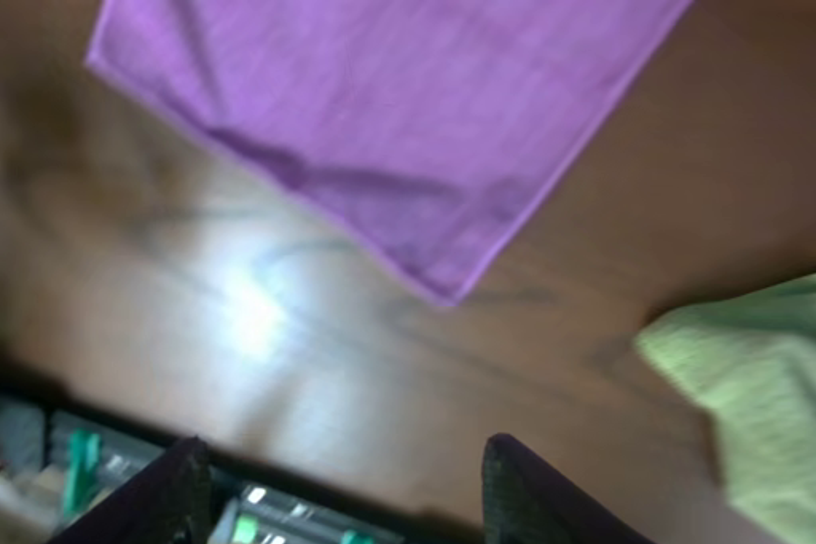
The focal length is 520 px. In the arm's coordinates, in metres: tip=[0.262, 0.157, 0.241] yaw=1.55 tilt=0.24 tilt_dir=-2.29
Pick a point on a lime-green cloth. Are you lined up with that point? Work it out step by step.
Lime-green cloth: at (753, 351)
Going straight down, the gripper lands at: (413, 240)
Offset right in the image: about 0.173 m
Offset up in the image: about -0.040 m
Image right, in the arm's axes = (cos(yaw), sin(yaw)) = (cos(1.55), sin(1.55)) = (0.021, 1.000)
Image up, in the arm's axes = (-sin(yaw), cos(yaw)) = (-1.000, 0.021)
Move = offset right * image right + offset up * image up = 0.173 * (0.021, 1.000) + (-0.040) * (-1.000, 0.021) = (0.044, 0.172) m
New position = tip + move = (0.262, 0.157) + (0.044, 0.172) = (0.306, 0.329) m
Distance to move = sqrt(0.044^2 + 0.172^2) = 0.178 m
Lined up (within 0.02 m)? 0.178 >= 0.02, so no
